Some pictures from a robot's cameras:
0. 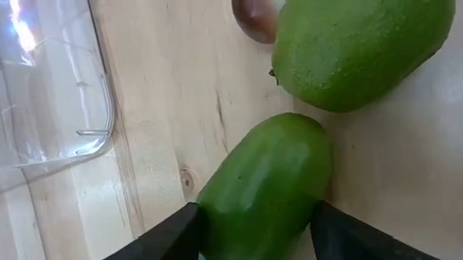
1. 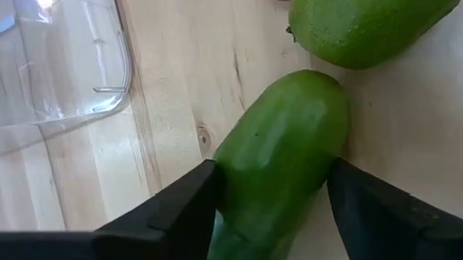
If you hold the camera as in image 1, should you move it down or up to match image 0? up
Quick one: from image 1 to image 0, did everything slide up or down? down
